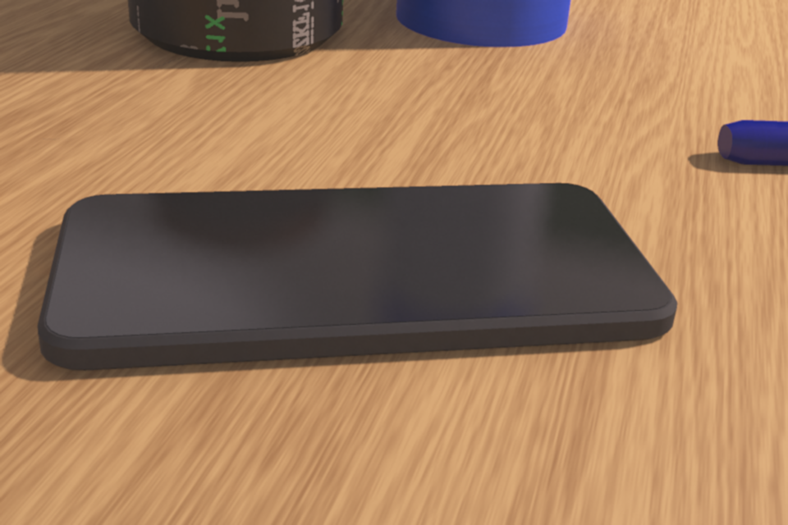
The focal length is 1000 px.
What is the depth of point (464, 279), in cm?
23.6
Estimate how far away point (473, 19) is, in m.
0.408
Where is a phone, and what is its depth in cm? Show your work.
Position in the image: (342, 275)
Edge pixels: (46, 284), (641, 252)
Span in the image = sqrt((641 - 46)^2 + (284 - 252)^2) = 596 px
Real span ≈ 14.3 cm
Depth = focal length * real span / span in the image = 1000 * 14.3 / 596 = 24.0 cm
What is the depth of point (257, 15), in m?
0.367
